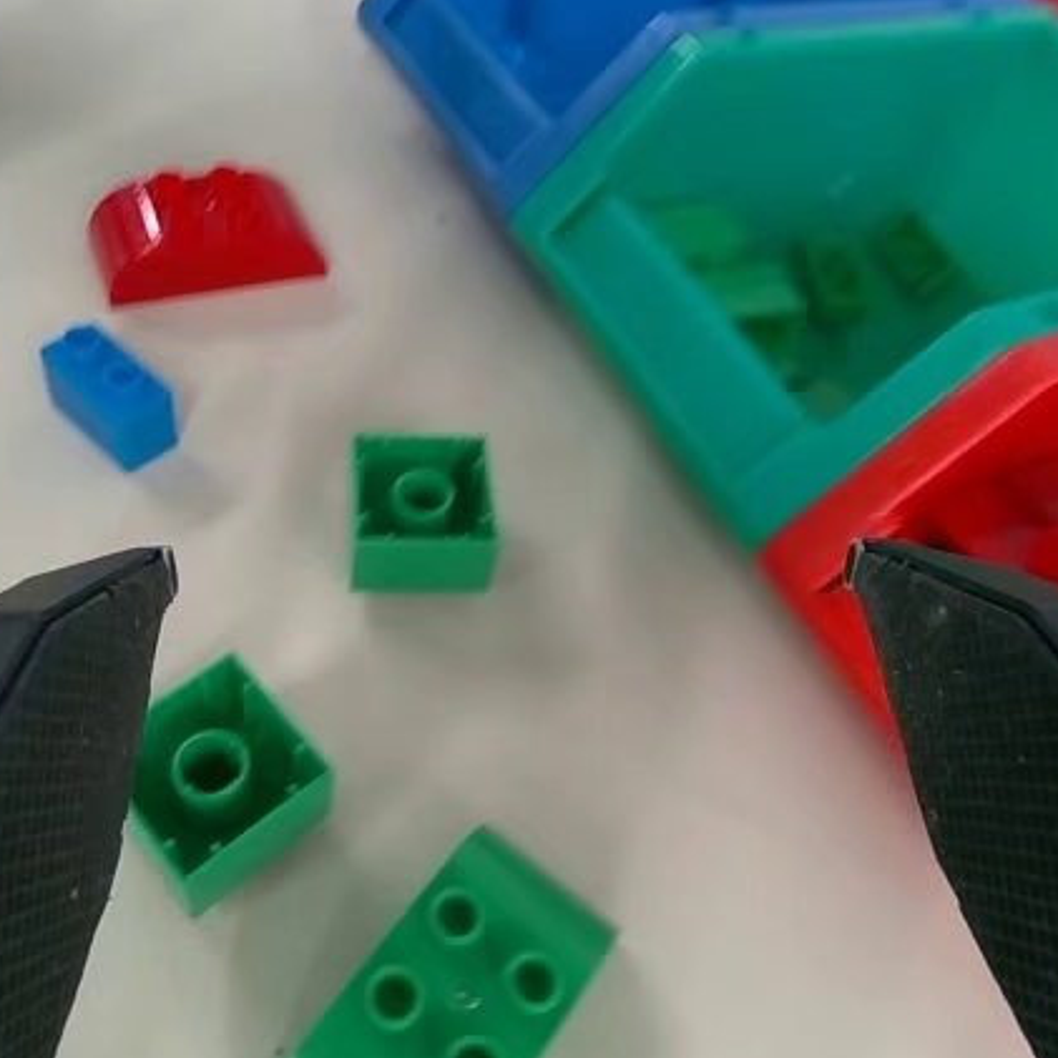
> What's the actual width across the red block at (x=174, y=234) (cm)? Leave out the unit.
3.3
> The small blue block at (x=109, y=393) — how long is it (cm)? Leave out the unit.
3.5
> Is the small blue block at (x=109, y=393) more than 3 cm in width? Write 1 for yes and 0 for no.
0
